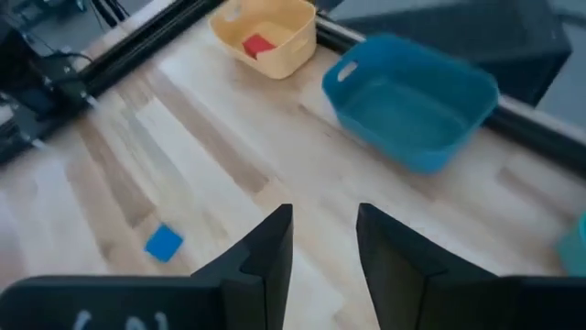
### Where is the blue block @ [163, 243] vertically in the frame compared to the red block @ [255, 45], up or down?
down

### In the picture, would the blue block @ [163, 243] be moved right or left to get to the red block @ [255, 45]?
right

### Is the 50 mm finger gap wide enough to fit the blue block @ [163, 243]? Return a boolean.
true

